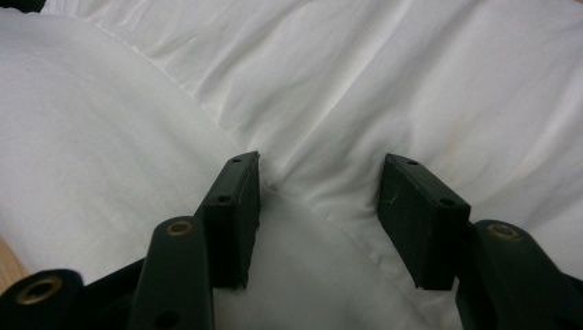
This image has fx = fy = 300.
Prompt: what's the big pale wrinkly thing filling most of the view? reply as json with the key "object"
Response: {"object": "cloth"}

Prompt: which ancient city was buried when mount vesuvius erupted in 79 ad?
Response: pompeii was buried by that eruption, along with nearby herculaneum.

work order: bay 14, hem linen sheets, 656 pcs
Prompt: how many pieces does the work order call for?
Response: 656 pcs

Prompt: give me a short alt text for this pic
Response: dark gripper jaws over white fabric

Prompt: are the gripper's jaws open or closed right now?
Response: the jaws are open, with a gap between them.

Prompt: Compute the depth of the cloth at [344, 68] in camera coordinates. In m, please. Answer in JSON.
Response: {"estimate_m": 0.12}

